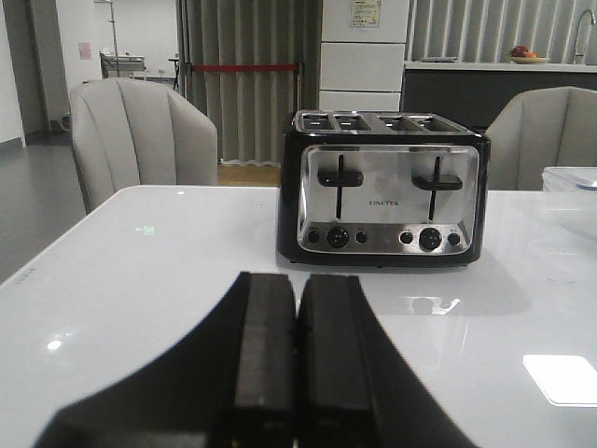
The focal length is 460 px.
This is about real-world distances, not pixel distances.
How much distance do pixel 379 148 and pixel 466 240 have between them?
16.1 cm

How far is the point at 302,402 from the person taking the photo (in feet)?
0.231

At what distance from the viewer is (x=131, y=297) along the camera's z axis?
0.513m

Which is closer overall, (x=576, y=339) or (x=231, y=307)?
(x=231, y=307)

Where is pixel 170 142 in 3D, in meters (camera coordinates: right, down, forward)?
(-0.445, -0.217, 1.593)

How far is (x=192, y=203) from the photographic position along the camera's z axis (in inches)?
32.10

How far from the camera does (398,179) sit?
54.8 centimetres

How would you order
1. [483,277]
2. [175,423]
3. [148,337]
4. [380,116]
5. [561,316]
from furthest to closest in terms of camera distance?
[380,116]
[483,277]
[561,316]
[148,337]
[175,423]

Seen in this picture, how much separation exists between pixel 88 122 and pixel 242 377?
1480 millimetres

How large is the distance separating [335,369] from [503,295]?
514 millimetres

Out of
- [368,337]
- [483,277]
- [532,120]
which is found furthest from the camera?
[532,120]

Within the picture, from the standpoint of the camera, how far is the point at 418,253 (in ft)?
1.862

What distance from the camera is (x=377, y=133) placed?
54.1 centimetres

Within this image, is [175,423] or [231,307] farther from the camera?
[231,307]

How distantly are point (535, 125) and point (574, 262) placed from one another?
1077 mm

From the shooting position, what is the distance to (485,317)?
0.485 meters

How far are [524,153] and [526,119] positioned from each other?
0.376 feet

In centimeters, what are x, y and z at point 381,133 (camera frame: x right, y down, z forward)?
(9.7, -8.6, 54.7)

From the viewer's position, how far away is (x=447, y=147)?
0.533 meters

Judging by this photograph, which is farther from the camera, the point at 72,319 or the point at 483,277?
the point at 483,277

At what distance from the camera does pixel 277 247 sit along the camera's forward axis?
599 mm

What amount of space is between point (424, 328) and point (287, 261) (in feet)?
0.669

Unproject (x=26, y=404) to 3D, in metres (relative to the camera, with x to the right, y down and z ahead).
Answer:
(-0.210, 0.154, 0.357)
